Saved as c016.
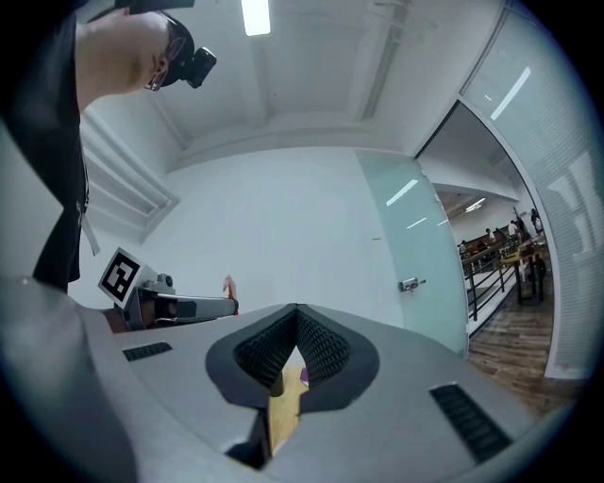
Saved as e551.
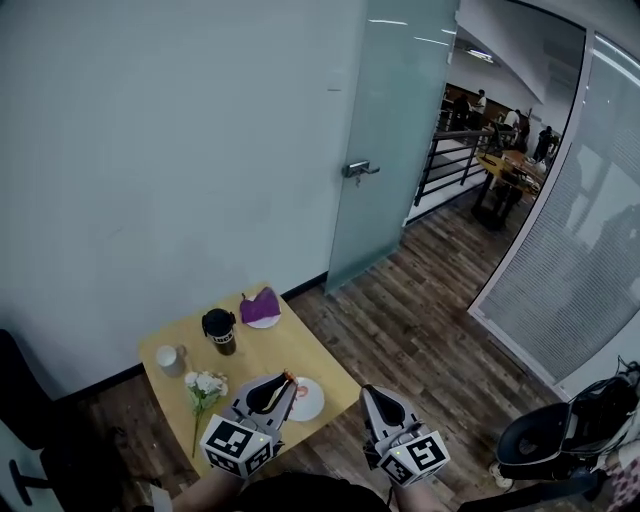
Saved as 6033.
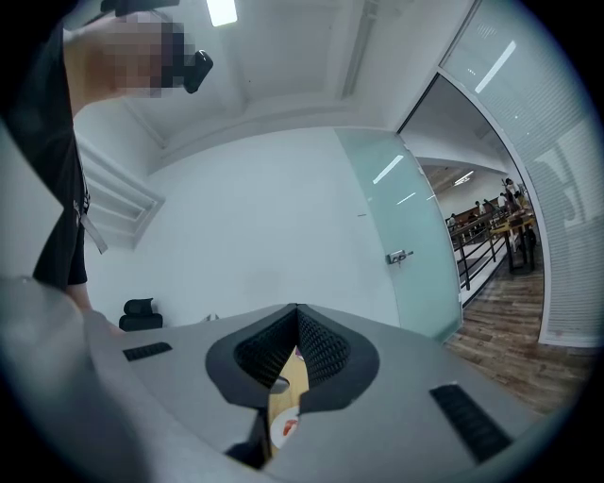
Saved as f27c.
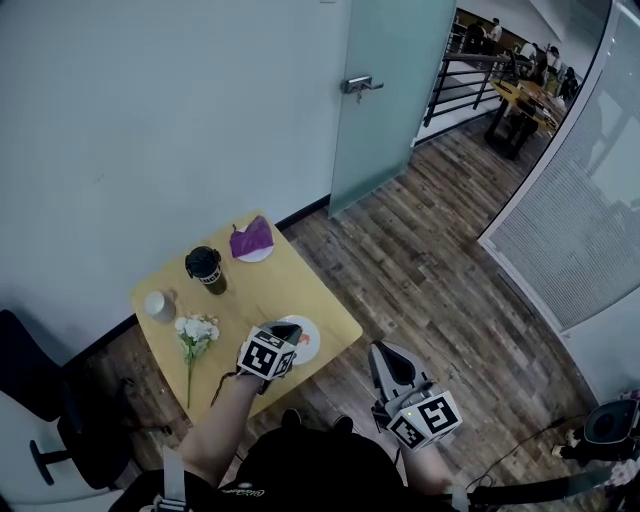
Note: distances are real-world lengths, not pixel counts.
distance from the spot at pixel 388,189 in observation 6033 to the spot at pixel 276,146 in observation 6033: 44.7in
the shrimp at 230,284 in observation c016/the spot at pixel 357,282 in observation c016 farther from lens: The spot at pixel 357,282 in observation c016
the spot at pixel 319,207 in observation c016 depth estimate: 45.9in
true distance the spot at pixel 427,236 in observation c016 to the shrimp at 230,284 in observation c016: 60.1in
